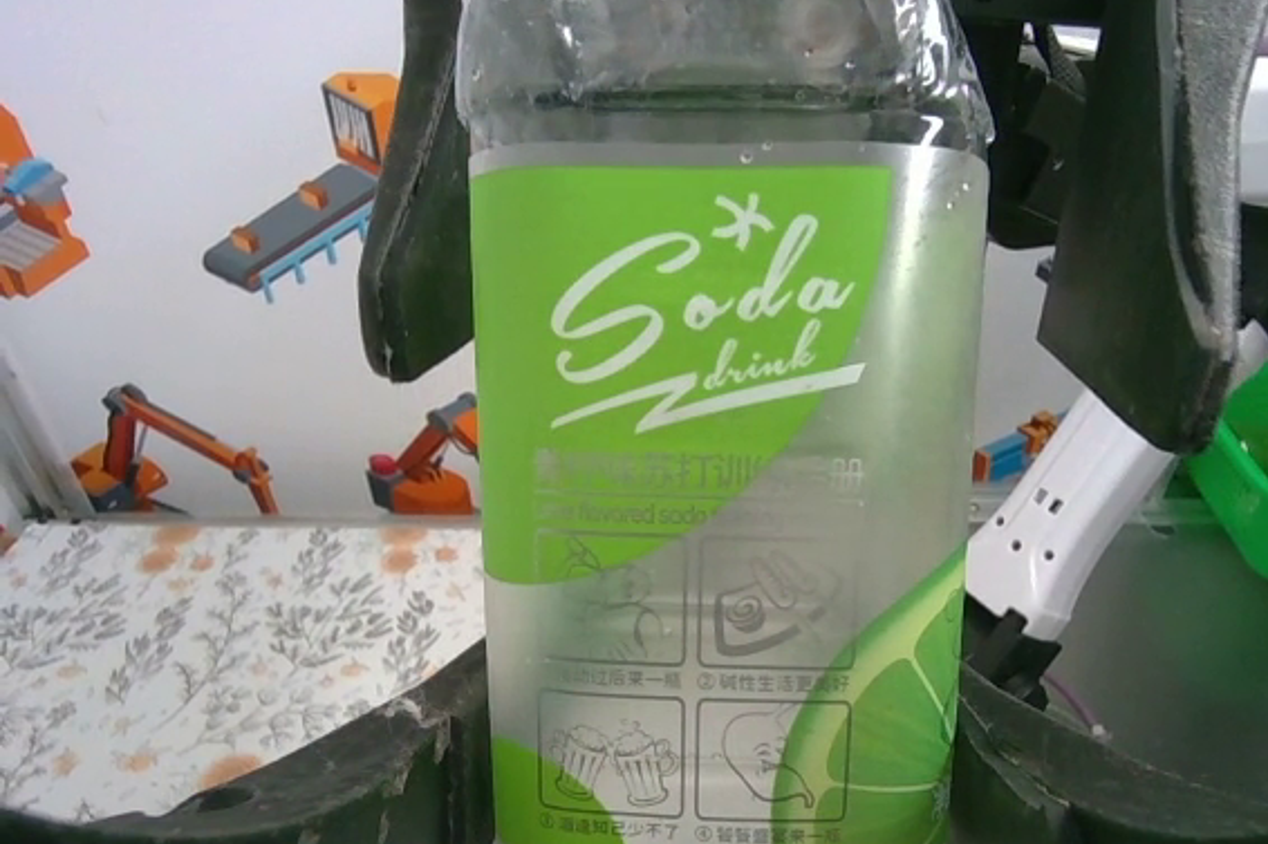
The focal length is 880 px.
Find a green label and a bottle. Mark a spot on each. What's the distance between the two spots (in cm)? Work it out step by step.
Green label: pixel (668, 312), depth ≈ 8.1 cm
Bottle: pixel (729, 177), depth ≈ 7.9 cm
Offset in the image plane ≈ 1.3 cm
Depth offset = 8.1 - 7.9 = 0.2 cm
Total distance = √(offset in the image plane² + depth offset²) = √(1.3² + 0.2²) = 1.3 cm
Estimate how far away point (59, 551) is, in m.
0.727
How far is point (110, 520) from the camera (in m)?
0.786
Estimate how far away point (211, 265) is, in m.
0.691
